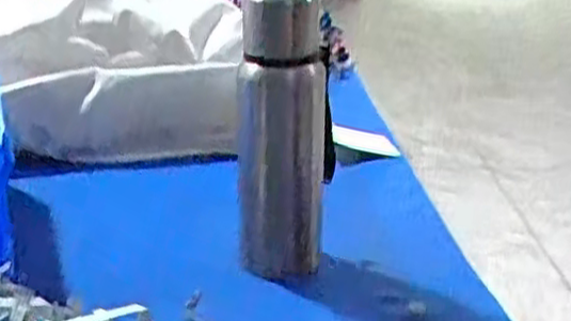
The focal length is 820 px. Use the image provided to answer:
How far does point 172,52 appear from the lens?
94.0 cm

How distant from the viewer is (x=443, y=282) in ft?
2.217

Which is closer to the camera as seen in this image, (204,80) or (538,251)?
(204,80)

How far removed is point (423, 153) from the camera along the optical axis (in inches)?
90.33

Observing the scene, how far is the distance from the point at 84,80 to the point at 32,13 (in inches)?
5.60

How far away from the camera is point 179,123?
3.065 feet

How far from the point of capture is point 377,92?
2.342 meters

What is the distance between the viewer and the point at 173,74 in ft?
2.972

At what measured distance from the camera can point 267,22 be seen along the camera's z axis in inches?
24.20

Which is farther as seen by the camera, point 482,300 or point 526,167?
point 526,167

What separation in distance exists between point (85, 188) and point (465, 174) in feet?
5.163

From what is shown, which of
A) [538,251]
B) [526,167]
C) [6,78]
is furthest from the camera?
[526,167]

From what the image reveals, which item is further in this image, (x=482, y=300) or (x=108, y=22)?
(x=108, y=22)

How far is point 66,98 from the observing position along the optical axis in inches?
33.91

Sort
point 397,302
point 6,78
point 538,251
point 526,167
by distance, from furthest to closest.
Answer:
point 526,167 → point 538,251 → point 6,78 → point 397,302

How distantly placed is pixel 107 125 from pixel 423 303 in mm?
431

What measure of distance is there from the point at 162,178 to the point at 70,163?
0.319 feet

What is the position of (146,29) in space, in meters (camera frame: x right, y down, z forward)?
(-0.155, -0.146, 0.926)

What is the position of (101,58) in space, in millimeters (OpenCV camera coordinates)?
(-207, -116, 938)

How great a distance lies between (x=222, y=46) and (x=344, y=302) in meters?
0.429

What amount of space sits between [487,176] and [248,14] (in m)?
1.814

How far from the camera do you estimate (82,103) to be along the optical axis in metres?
0.881

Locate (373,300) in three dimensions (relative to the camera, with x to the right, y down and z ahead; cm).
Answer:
(7.0, 11.2, 65.4)
